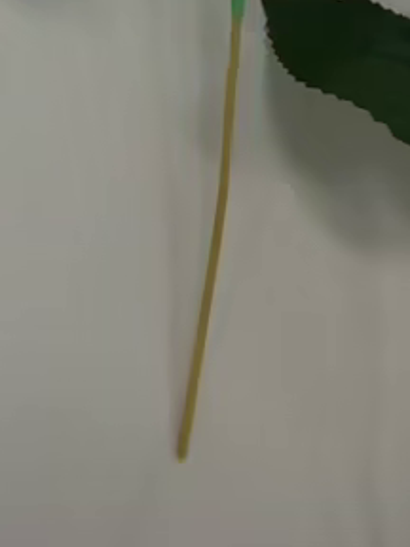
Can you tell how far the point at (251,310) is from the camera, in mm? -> Roughly 264 mm
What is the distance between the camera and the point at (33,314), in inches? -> Roughly 8.9 in
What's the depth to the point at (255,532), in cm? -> Roughly 27.6 cm
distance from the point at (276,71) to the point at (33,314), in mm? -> Roughly 117 mm
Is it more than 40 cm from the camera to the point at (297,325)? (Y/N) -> N
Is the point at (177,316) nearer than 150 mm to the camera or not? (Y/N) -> N
